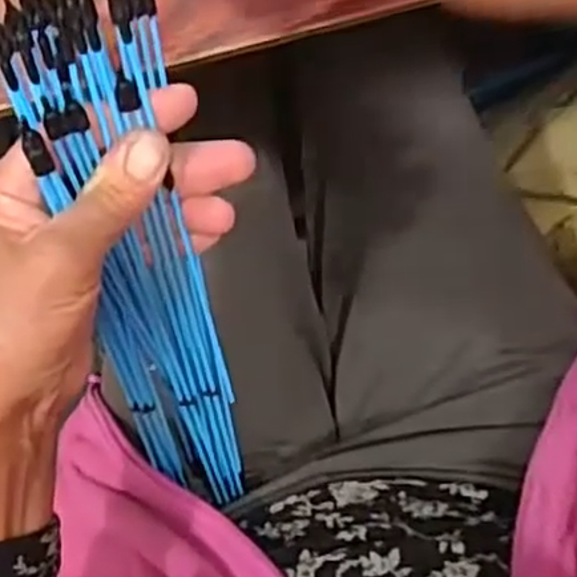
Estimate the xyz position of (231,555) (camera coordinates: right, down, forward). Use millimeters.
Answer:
(-30, 133, 444)

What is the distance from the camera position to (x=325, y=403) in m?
0.60

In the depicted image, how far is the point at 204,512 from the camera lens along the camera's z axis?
18.48 inches

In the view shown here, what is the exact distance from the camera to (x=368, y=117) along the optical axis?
563mm

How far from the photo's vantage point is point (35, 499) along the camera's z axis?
341mm

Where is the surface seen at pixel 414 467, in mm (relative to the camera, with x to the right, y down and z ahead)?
(67, 100, 515)

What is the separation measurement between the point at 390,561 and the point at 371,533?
0.069 feet

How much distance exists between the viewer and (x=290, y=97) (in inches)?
24.30

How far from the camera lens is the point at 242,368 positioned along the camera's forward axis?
23.03 inches

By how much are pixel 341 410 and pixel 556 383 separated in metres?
0.14

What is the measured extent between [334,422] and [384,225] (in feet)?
0.44

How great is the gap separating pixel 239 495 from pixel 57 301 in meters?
0.25

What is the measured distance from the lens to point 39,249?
30.0 cm

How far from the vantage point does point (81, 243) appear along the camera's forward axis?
0.30 meters

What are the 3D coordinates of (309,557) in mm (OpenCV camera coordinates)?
(7, 129, 432)

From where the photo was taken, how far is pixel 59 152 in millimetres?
315

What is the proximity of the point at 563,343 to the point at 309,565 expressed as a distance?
0.22 m
